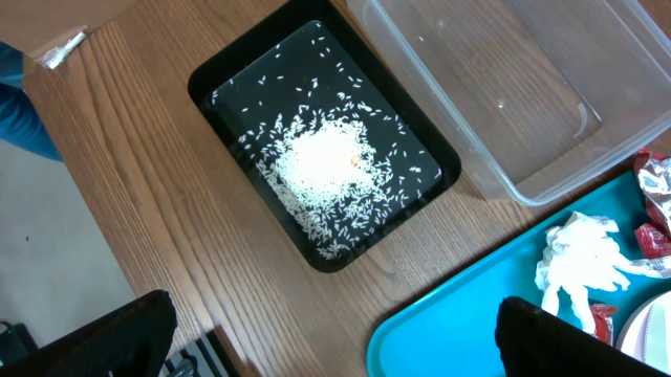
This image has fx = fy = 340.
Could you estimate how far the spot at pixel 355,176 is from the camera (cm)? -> 39cm
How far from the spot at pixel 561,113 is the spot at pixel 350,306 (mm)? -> 322mm
